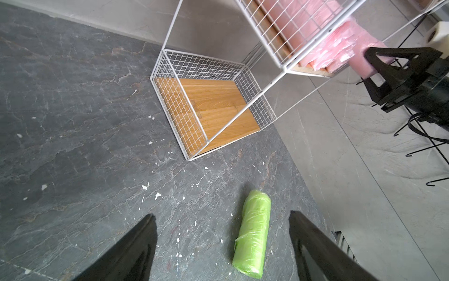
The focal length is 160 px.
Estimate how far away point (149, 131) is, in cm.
30.0
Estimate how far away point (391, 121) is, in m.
0.452
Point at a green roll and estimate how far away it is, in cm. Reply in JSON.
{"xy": [250, 247], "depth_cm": 27.2}
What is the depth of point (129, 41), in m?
0.371
